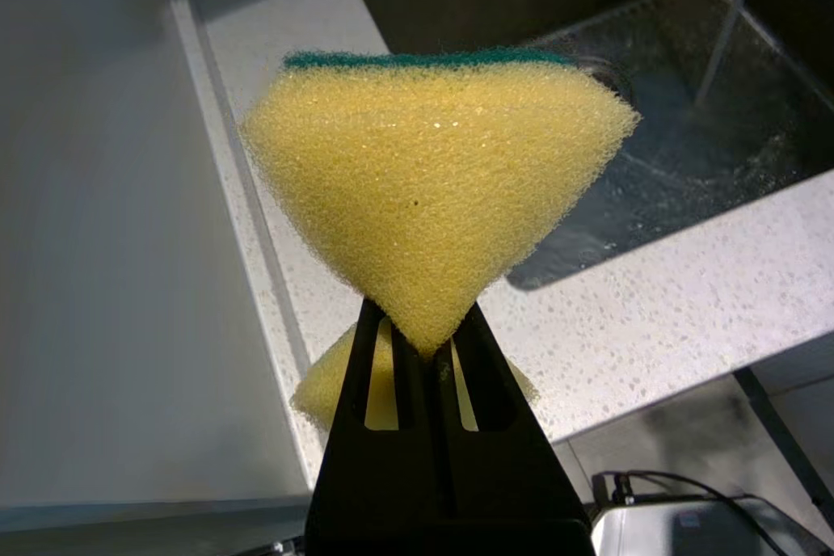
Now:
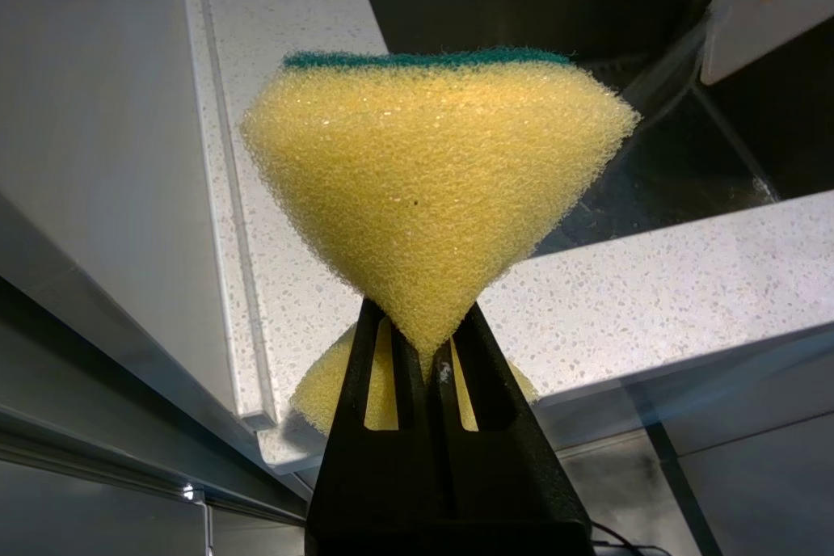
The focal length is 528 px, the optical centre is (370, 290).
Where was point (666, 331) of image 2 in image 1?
[730, 334]
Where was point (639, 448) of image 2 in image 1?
[725, 389]
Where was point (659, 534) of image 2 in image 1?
[757, 475]
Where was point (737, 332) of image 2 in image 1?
[811, 324]
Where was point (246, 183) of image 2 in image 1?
[281, 239]
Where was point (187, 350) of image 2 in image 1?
[252, 468]
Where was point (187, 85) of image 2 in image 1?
[207, 165]
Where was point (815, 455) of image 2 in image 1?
out of view
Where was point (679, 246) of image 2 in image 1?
[736, 235]
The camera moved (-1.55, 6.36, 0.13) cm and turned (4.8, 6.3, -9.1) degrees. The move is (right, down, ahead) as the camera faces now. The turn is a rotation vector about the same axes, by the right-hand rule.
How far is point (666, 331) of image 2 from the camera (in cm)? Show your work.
Same point in image 1: (730, 334)
Lens distortion: small
Corrected for the turn = (730, 334) rotated by (-4.8, -6.3, 9.1) degrees = (641, 424)
Disparity in y = 424 − 331 = 93 px
Pixels from centre = 424 − 290 = 134 px
Depth = (focal length × move down − pixels from centre × move ahead) / disparity = (528 × 6.36 − 134 × 0.13) / 93 = (3358.08 − 17.42) / 93 = 3340.66 / 93 = 35.9 cm
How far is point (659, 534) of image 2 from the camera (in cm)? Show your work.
Same point in image 1: (757, 475)
Lens distortion: small
Corrected for the turn = (757, 475) rotated by (-4.8, -6.3, 9.1) degrees = (651, 565)
Disparity in y = 565 − 534 = 31 px
Pixels from centre = 565 − 290 = 275 px
Depth = (focal length × move down − pixels from centre × move ahead) / disparity = (528 × 6.36 − 275 × 0.13) / 31 = (3358.08 − 35.75) / 31 = 3322.33 / 31 = 107.2 cm
